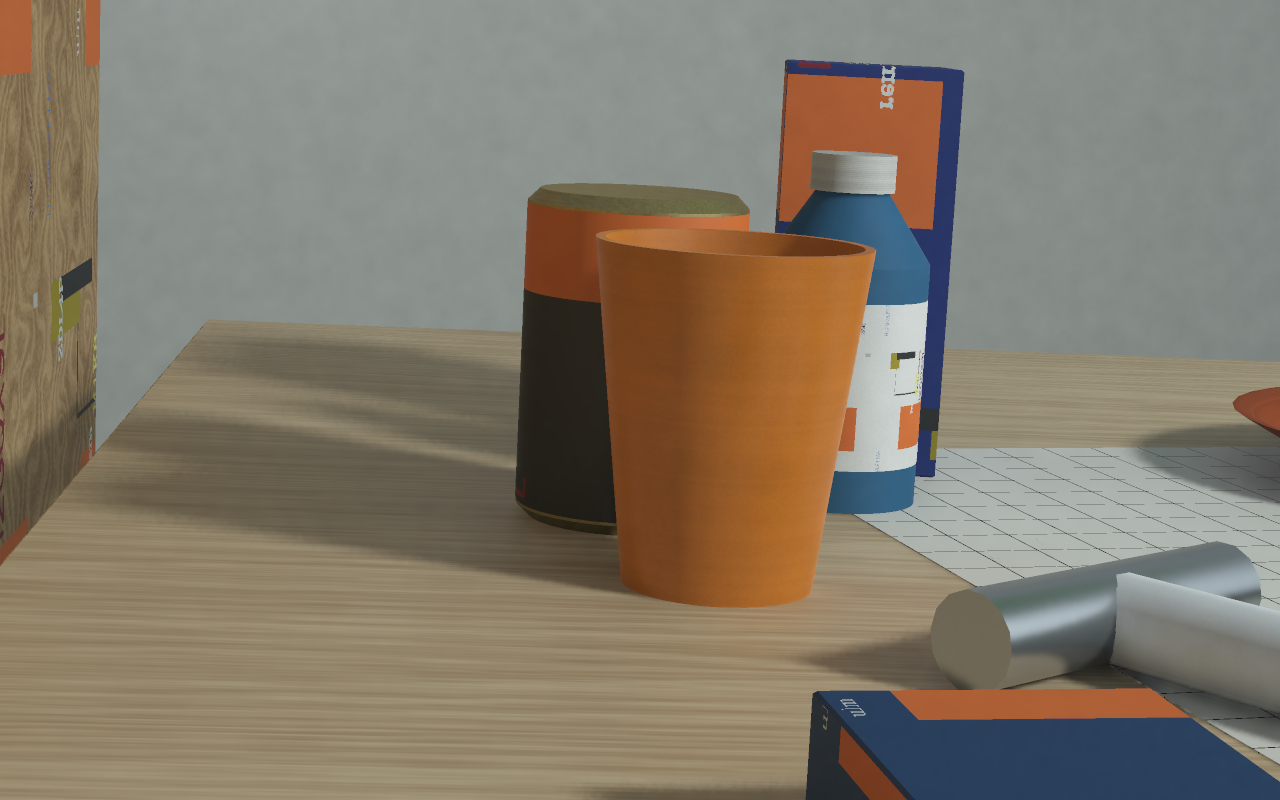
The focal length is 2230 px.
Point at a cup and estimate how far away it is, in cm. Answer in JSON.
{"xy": [726, 405], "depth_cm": 62.6}
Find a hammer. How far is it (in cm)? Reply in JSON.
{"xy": [1120, 625], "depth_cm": 58.4}
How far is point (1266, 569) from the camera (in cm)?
72.5
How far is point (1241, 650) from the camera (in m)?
0.557
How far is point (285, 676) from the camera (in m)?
0.554
